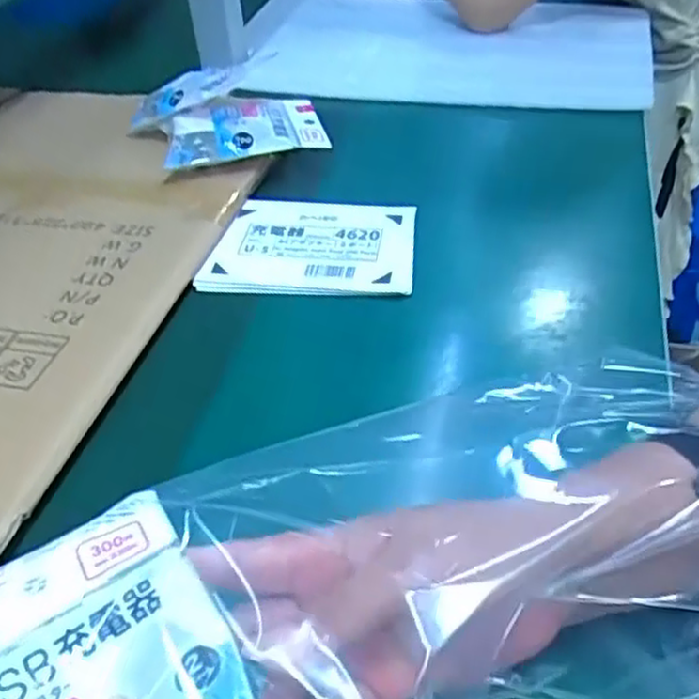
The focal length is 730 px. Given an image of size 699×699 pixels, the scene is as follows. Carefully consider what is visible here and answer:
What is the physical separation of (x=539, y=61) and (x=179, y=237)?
1.399 feet

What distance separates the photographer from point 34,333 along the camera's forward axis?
462mm

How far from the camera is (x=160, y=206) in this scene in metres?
0.570

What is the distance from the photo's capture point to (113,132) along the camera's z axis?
69.1 centimetres

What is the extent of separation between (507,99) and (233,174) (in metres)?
0.274

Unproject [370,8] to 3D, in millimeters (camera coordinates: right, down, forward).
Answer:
(26, -415, 887)

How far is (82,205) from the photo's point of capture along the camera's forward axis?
582 mm

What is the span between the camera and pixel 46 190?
2.009 ft

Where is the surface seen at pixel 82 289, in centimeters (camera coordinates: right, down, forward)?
(-18.0, -4.0, 49.2)

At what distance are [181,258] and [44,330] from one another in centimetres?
10.6

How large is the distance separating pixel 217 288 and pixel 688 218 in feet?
2.399

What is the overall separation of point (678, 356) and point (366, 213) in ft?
1.733

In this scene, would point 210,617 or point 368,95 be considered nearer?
point 210,617

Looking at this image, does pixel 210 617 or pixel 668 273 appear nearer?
pixel 210 617

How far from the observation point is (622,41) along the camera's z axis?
0.746 metres

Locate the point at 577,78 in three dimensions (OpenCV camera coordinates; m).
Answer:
(0.217, -0.258, 0.694)

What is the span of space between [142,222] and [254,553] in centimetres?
34.4

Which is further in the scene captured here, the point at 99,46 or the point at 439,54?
the point at 99,46

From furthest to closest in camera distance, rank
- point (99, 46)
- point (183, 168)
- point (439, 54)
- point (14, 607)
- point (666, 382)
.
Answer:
point (99, 46)
point (439, 54)
point (183, 168)
point (666, 382)
point (14, 607)

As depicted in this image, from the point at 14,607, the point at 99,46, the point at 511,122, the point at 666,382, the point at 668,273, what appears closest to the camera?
the point at 14,607

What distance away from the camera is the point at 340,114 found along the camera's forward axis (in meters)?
0.753

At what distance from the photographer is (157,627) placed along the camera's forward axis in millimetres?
254

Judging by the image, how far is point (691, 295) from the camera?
3.455 feet
